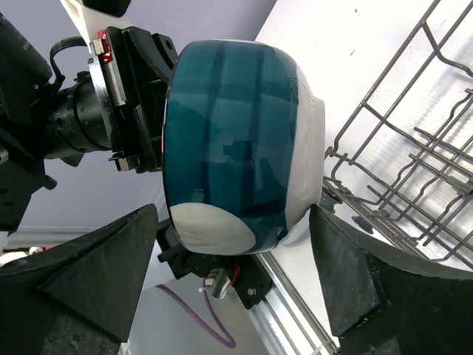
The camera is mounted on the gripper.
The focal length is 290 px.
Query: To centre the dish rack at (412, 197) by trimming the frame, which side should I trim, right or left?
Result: left
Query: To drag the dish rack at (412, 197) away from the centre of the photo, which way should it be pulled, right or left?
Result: right
